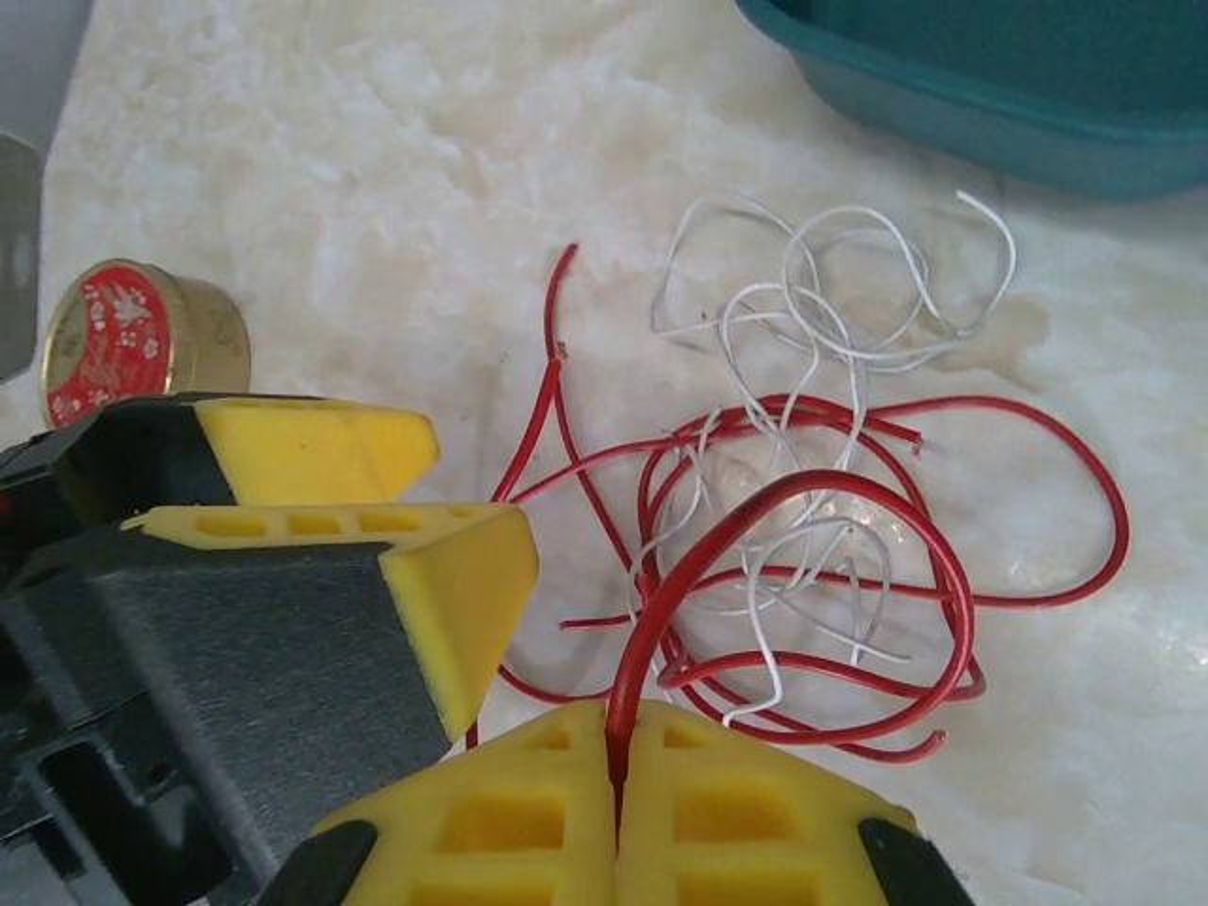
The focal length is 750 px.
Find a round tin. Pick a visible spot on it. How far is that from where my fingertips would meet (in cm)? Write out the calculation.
Where the fingertips would meet: pixel (609, 741), depth: about 9.3 cm
Round tin: pixel (136, 338), depth: about 32.8 cm
Forward = object depth - fingertip depth = 32.8 - 9.3 = 23.5 cm
Right of the fingertips: about -20.9 cm
Down from the fingertips: about -9.0 cm
Distance = sqrt(forward^2 + right^2 + down^2) = sqrt(23.5^2 + (-20.9)^2 + (-9.0)^2) = 32.7 cm
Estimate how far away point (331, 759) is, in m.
0.11
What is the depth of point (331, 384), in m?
0.33
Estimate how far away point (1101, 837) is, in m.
0.20
